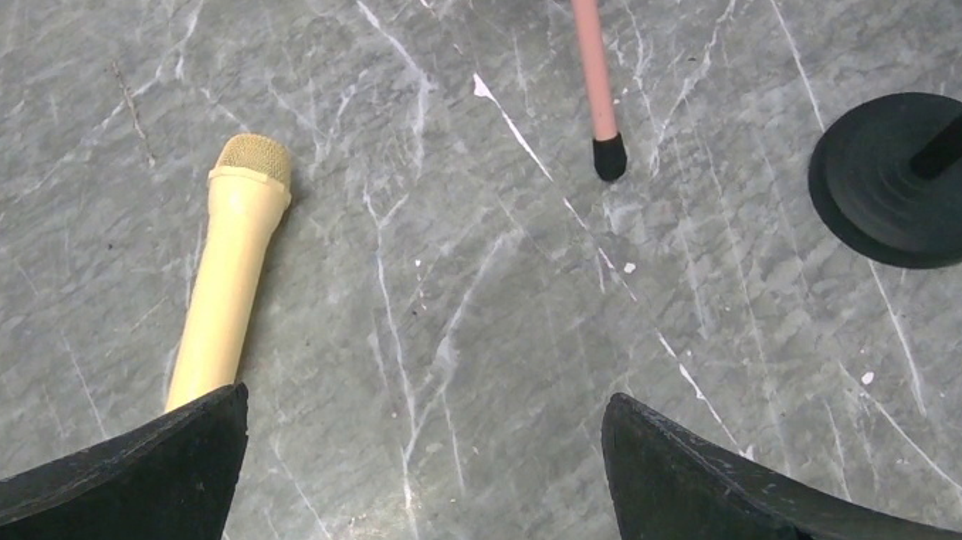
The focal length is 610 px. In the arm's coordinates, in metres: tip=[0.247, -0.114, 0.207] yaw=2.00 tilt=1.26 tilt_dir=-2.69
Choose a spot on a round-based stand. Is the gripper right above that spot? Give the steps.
Round-based stand: at (915, 221)
Going straight down, the gripper lands at: (462, 495)
Offset right in the image ~ 0.261 m
Offset up in the image ~ 0.151 m
Image right, in the arm's axes = (cos(yaw), sin(yaw)) = (cos(2.00), sin(2.00)) = (-0.416, 0.909)
Image up, in the arm's axes = (-sin(yaw), cos(yaw)) = (-0.909, -0.416)
Move = offset right * image right + offset up * image up = 0.261 * (-0.416, 0.909) + 0.151 * (-0.909, -0.416) = (-0.246, 0.174) m
Target = tip + move = (0.247, -0.114) + (-0.246, 0.174) = (0.001, 0.060) m
Length of the move = sqrt((-0.246)**2 + 0.174**2) = 0.301 m
Lined up (within 0.02 m)? 0.301 >= 0.02, so no
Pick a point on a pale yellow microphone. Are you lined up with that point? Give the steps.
Pale yellow microphone: at (251, 175)
Going straight down, the gripper lands at: (462, 495)
Offset right in the image ~ -0.121 m
Offset up in the image ~ 0.175 m
Image right, in the arm's axes = (cos(yaw), sin(yaw)) = (cos(2.00), sin(2.00)) = (-0.416, 0.909)
Image up, in the arm's axes = (-sin(yaw), cos(yaw)) = (-0.909, -0.416)
Move = offset right * image right + offset up * image up = -0.121 * (-0.416, 0.909) + 0.175 * (-0.909, -0.416) = (-0.109, -0.183) m
Target = tip + move = (0.247, -0.114) + (-0.109, -0.183) = (0.138, -0.297) m
Length of the move = sqrt((-0.109)**2 + (-0.183)**2) = 0.213 m
Lined up (within 0.02 m)? 0.213 >= 0.02, so no
